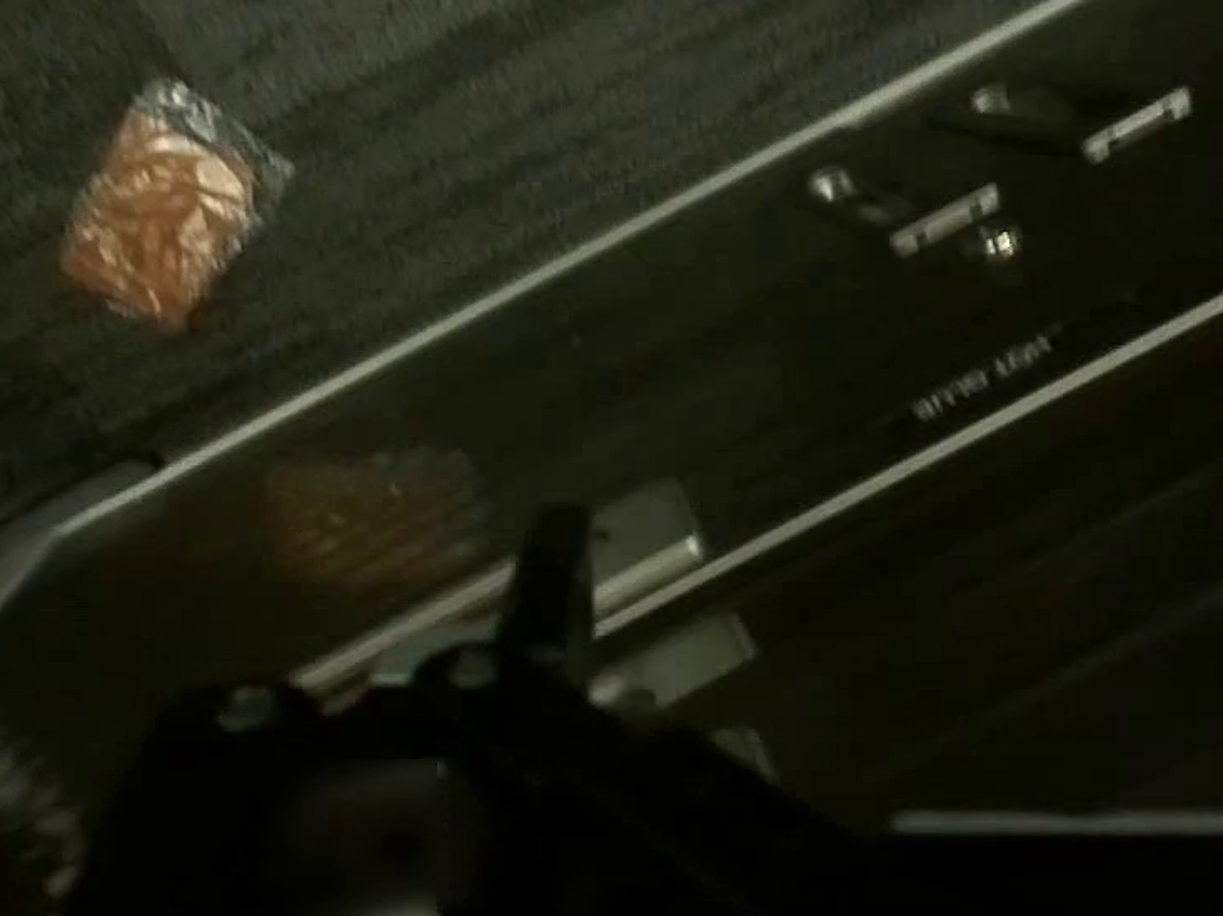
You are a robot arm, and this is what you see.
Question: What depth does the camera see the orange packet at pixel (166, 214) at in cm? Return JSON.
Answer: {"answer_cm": 101.5}

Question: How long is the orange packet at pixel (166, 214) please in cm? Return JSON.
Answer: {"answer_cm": 19.2}

